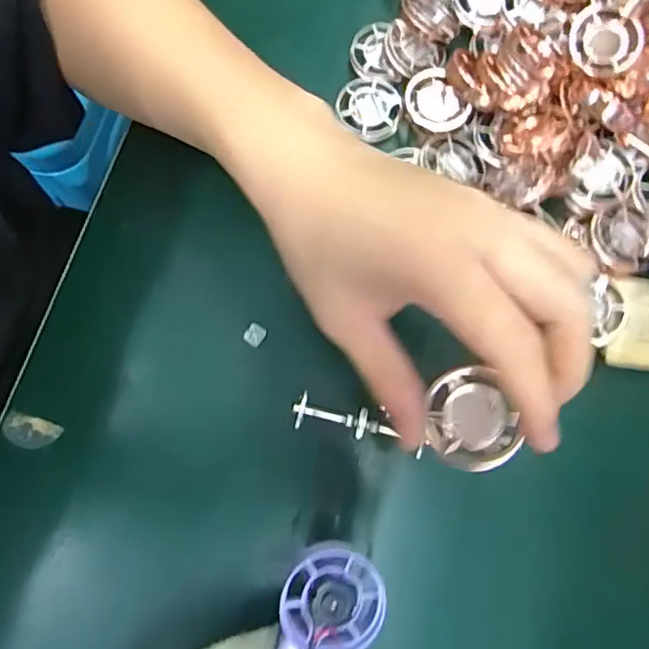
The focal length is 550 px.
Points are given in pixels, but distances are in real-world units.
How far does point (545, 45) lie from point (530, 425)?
0.237m

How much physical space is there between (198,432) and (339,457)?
3.46 inches

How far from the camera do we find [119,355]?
33.4cm

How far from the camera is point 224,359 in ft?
1.132

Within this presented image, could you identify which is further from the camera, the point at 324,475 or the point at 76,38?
the point at 324,475

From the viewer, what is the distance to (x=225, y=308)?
34.3cm

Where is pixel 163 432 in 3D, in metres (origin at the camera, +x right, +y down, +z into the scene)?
(-0.099, 0.066, 0.337)

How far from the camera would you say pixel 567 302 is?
0.187 m

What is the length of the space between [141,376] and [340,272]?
19.1cm

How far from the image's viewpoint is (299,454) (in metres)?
0.335

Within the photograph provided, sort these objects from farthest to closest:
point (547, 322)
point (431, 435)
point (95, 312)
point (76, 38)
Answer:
1. point (95, 312)
2. point (76, 38)
3. point (431, 435)
4. point (547, 322)

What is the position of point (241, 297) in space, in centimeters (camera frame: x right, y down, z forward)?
(-5.2, -1.7, 34.4)

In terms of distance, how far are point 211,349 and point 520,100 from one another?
23.3 centimetres

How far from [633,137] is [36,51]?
13.28 inches

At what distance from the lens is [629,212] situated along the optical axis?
300mm

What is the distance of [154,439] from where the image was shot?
0.335 metres

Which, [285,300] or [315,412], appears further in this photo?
[285,300]

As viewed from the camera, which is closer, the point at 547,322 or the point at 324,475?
the point at 547,322

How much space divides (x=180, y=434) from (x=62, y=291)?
0.109 m

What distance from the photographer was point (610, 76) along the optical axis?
0.305 m

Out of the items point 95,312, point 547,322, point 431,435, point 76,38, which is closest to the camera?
point 547,322

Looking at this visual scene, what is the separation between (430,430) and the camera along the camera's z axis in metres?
0.214

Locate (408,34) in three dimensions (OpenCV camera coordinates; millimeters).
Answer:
(51, -176, 334)
